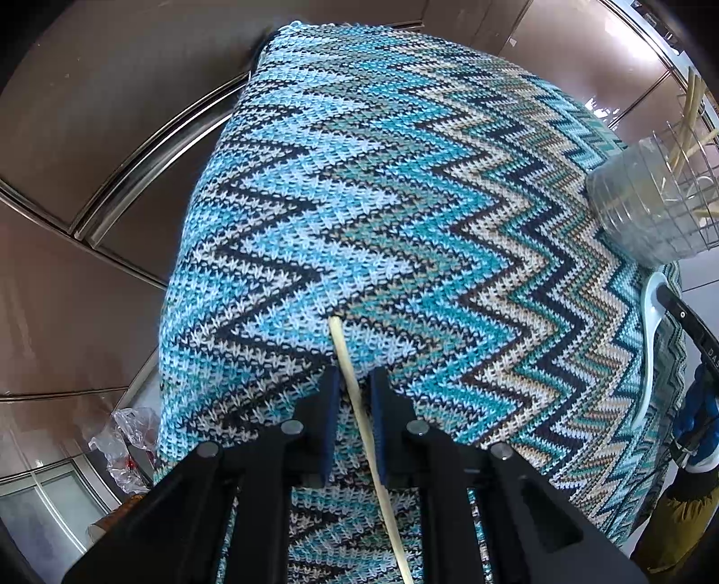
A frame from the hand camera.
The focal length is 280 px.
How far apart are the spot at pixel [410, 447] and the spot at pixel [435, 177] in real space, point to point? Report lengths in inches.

Straight line: 5.6 inches.

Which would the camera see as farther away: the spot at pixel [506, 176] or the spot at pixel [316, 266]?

The spot at pixel [506, 176], I'd say.

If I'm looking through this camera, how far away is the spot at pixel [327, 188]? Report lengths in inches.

Close to 5.4 inches.

